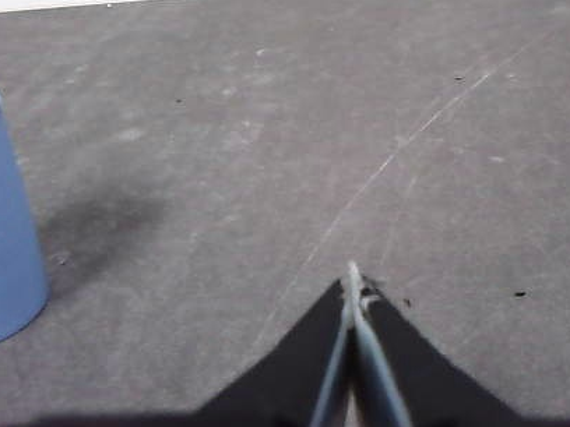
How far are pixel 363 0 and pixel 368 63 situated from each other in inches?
6.67

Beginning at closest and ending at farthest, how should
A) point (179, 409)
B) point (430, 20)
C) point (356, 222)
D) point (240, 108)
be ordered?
point (179, 409)
point (356, 222)
point (240, 108)
point (430, 20)

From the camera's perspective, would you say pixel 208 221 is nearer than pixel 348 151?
Yes

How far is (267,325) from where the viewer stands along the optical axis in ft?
0.972

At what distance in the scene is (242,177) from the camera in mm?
401

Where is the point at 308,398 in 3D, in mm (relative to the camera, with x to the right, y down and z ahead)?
(3, 24, 85)

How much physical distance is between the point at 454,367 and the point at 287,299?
0.714ft

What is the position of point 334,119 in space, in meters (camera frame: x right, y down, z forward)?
(0.035, -0.068, 0.446)

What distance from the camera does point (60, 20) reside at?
27.96 inches

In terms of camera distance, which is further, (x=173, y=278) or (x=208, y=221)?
(x=208, y=221)

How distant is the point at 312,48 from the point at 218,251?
0.280 m

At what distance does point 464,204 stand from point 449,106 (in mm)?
118

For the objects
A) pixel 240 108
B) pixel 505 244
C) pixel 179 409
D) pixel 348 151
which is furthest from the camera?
pixel 240 108

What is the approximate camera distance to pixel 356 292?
0.400 ft

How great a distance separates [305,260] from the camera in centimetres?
32.9

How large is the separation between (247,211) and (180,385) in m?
0.121

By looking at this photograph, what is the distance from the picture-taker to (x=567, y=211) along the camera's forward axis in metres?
0.325

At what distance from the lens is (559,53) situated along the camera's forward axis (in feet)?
1.578

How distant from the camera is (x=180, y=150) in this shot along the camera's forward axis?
1.444ft

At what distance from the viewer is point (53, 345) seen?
0.307 metres

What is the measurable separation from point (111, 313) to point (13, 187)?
74 mm

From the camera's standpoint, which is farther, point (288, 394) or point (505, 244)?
point (505, 244)

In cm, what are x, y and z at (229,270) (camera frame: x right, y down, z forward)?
(-2.8, 2.9, 33.1)
